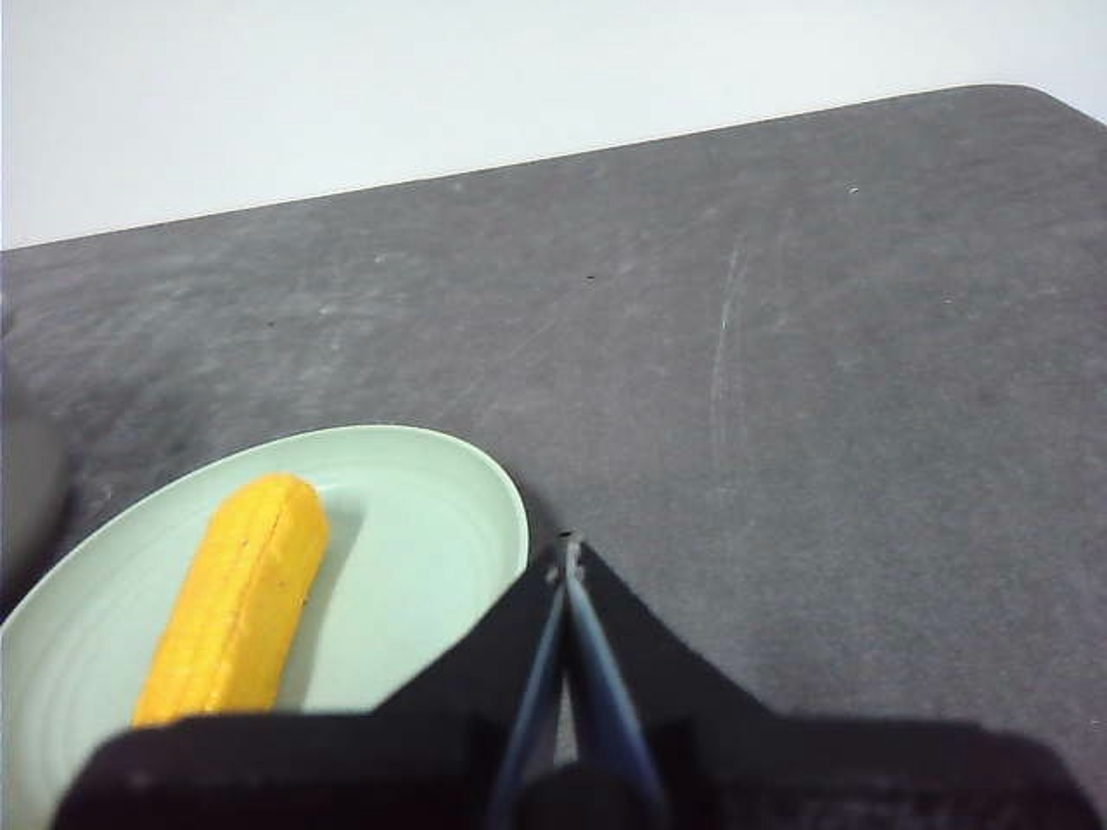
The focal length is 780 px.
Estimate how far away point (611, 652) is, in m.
0.09
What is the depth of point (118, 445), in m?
0.43
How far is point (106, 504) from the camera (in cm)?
38.9
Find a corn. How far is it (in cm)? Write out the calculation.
Pixel: (239, 597)
Endpoints: (181, 588), (295, 631)
Size in the image = sqrt((295 - 181)**2 + (631 - 588)**2) = 122 px
True size ~ 4.0 cm
Depth = focal length * true size / size in the image = 780 * 4.0 / 122 = 25.6 cm
